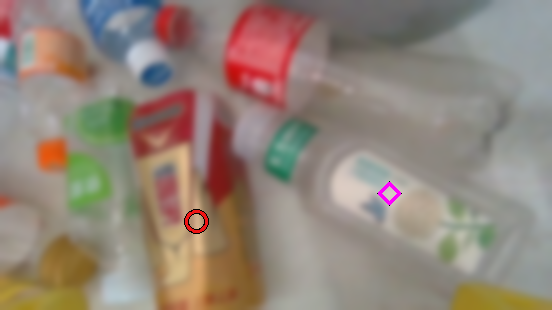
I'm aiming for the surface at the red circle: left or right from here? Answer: left
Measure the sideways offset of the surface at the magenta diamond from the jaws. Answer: right by 6.0 cm
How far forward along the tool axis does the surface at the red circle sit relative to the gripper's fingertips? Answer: 10.2 cm
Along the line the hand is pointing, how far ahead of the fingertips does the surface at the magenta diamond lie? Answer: 8.9 cm
